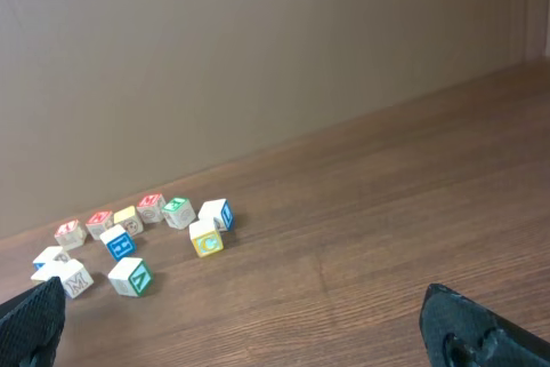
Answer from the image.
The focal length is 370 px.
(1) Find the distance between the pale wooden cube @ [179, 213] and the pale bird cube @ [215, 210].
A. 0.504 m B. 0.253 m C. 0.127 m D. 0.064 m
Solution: D.
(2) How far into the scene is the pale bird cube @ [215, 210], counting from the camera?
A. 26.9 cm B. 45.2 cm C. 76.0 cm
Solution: B.
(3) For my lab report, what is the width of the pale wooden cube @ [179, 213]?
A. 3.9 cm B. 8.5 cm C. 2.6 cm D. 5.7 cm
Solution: A.
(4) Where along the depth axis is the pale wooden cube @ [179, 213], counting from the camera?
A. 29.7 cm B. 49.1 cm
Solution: B.
